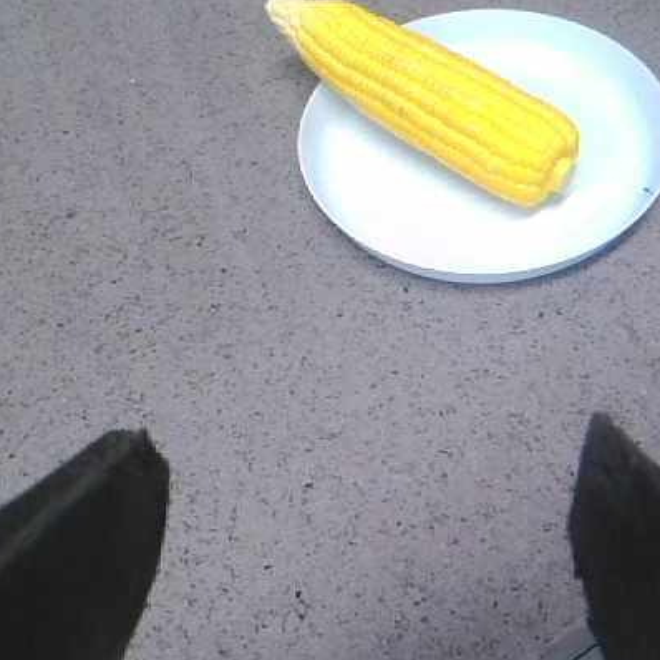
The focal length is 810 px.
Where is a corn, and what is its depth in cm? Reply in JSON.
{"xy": [455, 110], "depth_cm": 37.0}
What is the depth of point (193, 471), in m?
0.33
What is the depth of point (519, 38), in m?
0.45
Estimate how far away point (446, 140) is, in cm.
37.4
